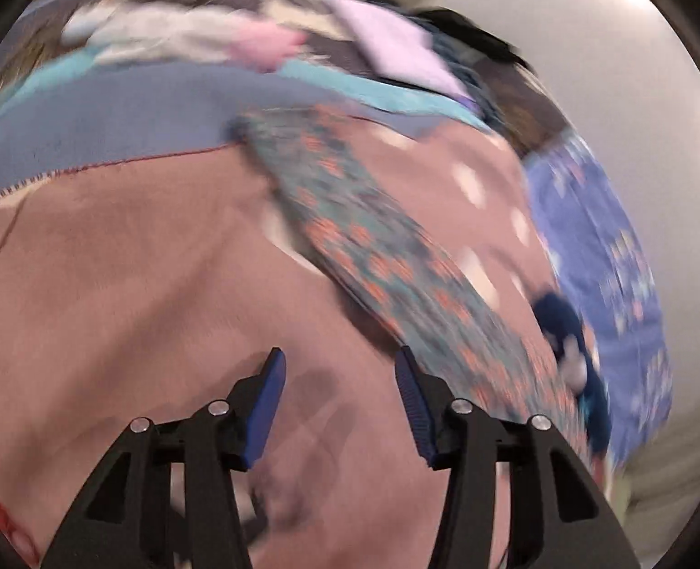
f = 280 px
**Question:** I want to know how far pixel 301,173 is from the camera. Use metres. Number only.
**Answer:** 0.151

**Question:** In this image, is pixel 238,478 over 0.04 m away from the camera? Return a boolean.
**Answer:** True

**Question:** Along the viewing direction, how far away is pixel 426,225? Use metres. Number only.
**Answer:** 0.228

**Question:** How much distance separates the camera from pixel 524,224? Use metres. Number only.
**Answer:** 0.458

